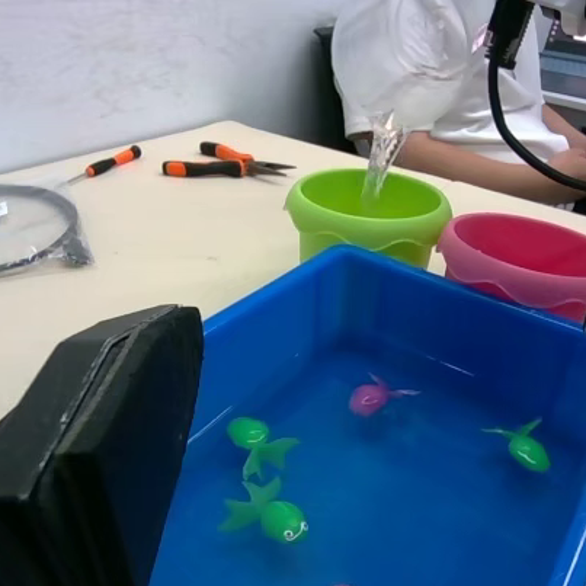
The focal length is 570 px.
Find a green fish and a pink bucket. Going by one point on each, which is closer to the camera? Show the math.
Green fish: at (284, 522), depth ≈ 24.3 cm
Pink bucket: at (546, 282), depth ≈ 30.4 cm
Comparison: 24.3 < 30.4
Closer to the camera: green fish
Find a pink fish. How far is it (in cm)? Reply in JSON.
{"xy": [367, 399], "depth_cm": 32.9}
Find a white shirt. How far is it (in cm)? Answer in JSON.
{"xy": [467, 127], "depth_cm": 91.2}
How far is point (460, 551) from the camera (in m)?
0.248
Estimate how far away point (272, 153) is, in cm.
75.2
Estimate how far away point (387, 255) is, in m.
0.357
